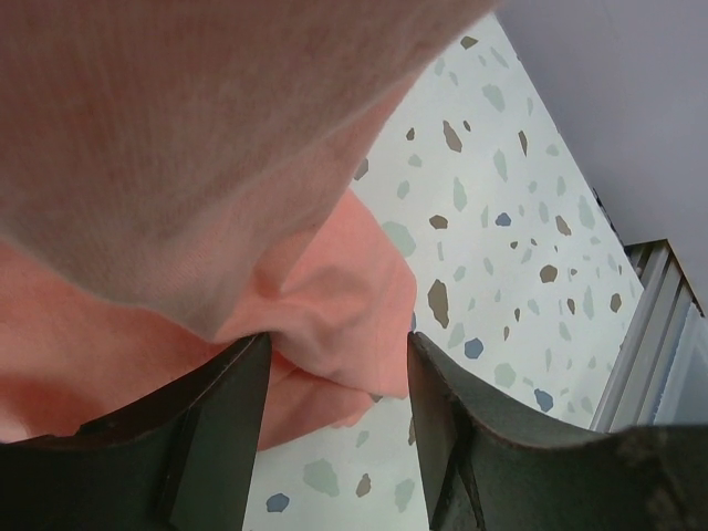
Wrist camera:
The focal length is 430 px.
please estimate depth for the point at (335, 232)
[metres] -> 0.17 m
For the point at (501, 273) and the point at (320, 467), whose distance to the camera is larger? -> the point at (501, 273)
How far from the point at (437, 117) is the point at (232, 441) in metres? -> 0.21 m
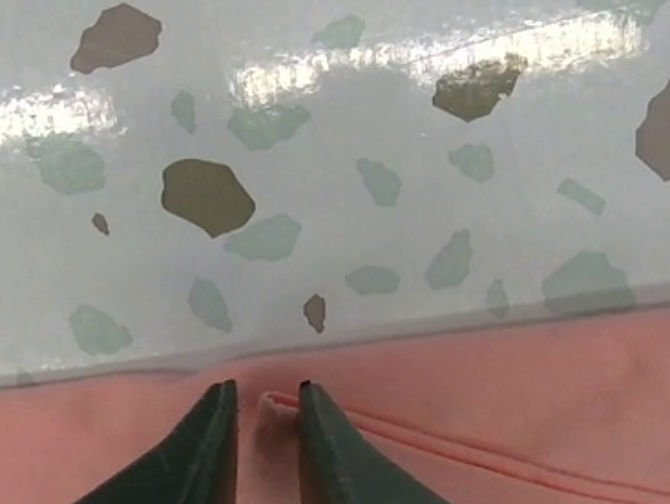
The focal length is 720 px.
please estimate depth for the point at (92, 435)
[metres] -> 0.16 m
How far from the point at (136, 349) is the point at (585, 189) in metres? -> 0.11 m
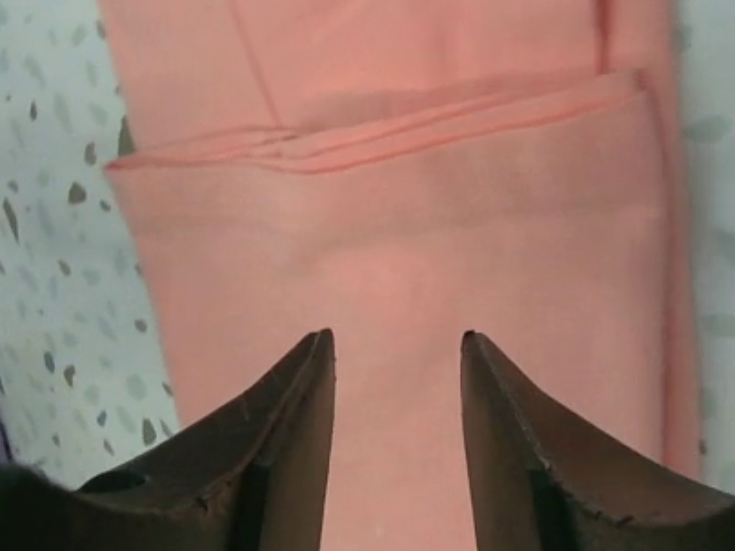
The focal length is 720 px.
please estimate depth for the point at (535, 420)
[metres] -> 0.09 m
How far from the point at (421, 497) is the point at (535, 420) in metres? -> 0.18 m
